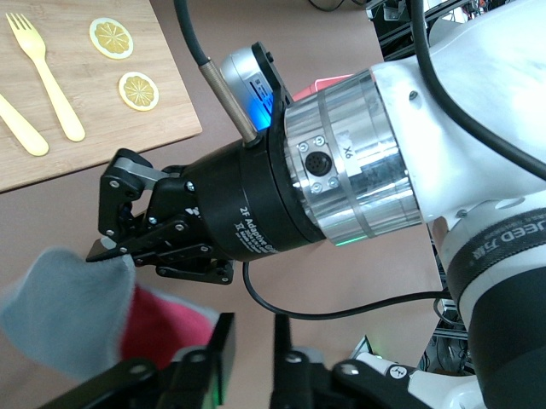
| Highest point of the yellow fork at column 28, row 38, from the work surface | 0.7 in |
